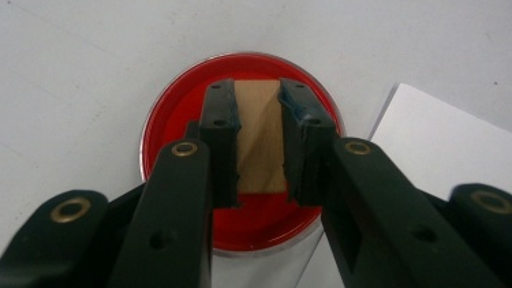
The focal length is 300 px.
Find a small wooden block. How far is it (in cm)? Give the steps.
Location: (258, 130)
Edge pixels: (256, 81), (262, 193)
Span in pixels = √((262 − 256)² + (193 − 81)²) = 112 px
Actual span ≈ 3.6 cm
Depth = focal length × actual span / span in pixels = 300 × 3.6 / 112 = 9.6 cm
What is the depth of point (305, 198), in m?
0.08
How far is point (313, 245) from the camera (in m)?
0.11
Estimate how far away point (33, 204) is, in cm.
12.7
